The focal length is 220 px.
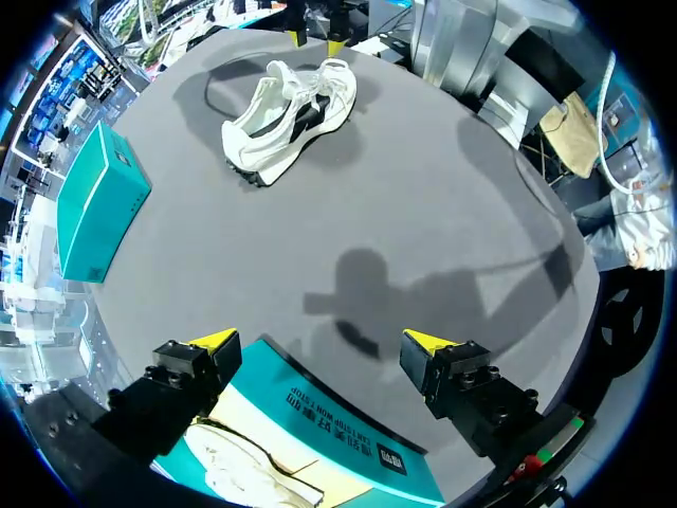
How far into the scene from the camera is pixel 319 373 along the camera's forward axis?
0.973ft

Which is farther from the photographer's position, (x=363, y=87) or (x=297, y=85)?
(x=363, y=87)

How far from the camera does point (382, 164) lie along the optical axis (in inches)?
13.41

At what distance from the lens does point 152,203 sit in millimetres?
362

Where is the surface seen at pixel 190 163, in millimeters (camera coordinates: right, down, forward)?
(-292, -186, 368)

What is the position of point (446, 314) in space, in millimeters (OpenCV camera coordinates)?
(173, 92, 299)

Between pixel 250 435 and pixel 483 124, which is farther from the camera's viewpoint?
pixel 483 124

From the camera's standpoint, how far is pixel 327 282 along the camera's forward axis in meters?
0.32

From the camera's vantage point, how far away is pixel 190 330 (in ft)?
1.04

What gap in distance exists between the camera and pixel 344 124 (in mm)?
358

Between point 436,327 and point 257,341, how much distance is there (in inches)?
10.42

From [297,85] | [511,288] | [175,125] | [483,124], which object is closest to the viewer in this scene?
[297,85]

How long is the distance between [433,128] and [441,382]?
42.9cm

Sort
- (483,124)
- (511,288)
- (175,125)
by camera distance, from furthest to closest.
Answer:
1. (175,125)
2. (483,124)
3. (511,288)

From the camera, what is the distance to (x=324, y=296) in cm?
31.4

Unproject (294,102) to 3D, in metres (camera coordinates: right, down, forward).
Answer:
(-0.053, -0.211, 0.257)

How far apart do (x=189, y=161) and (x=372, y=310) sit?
1.483 feet

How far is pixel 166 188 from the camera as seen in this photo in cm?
36.4

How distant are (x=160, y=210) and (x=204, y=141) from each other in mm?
172

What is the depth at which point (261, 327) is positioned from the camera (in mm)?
312

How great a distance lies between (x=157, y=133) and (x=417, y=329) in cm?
74.9

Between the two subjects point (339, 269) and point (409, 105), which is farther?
point (409, 105)

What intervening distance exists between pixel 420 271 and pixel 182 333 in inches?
16.29
